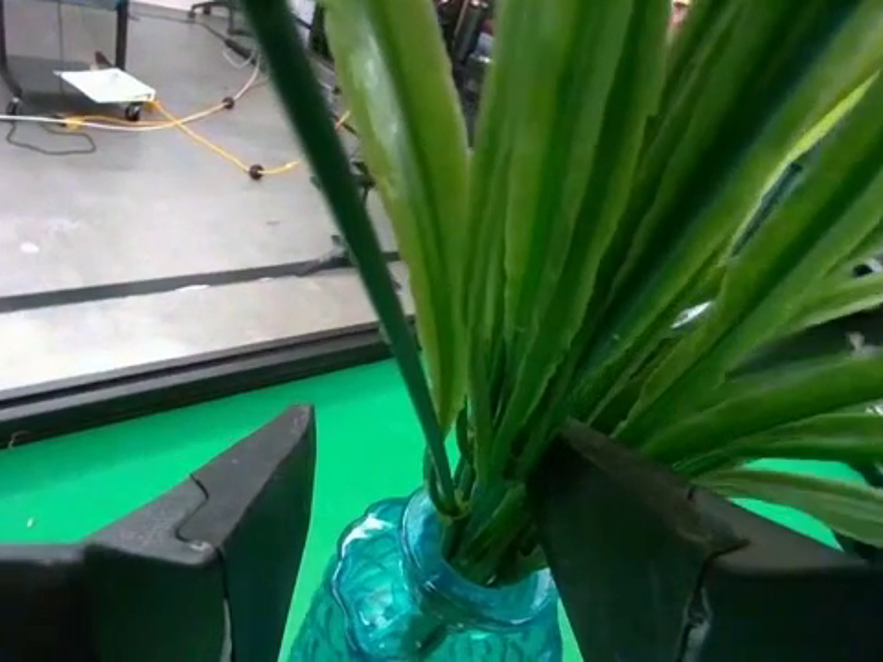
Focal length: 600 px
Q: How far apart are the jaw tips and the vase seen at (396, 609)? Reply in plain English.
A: Straight-line range from the fingertips to the vase seen at (396, 609): 3.4cm.
